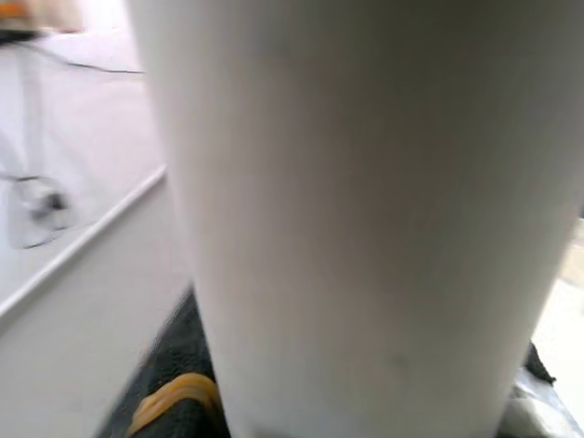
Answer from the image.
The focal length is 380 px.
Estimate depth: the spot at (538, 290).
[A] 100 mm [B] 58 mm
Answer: B
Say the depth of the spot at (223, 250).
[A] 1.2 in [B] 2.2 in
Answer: B
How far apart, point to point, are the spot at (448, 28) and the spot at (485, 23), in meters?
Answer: 0.004 m
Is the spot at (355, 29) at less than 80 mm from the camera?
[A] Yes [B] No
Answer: A
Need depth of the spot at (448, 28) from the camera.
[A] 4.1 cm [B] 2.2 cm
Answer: A
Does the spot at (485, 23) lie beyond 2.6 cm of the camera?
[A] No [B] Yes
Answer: B
